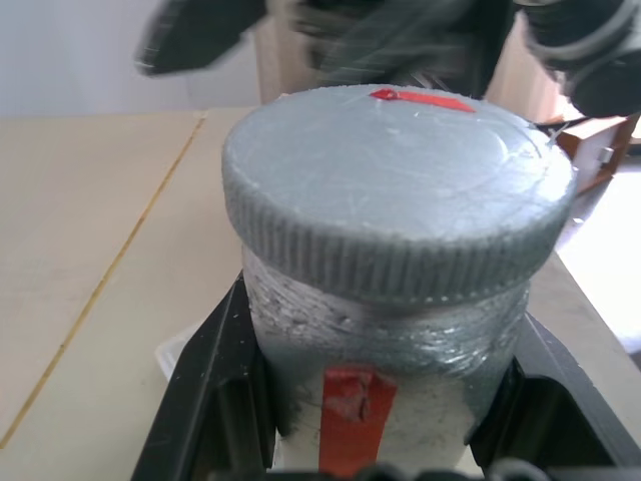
lens-to-spot at pixel (25, 303) distance: 318 millimeters
the spot at pixel (623, 89) distance to camera: 273 millimeters
distance between the spot at pixel (559, 39) and the spot at pixel (623, 89): 59 millimeters
depth reading for the spot at pixel (164, 31): 115 millimeters
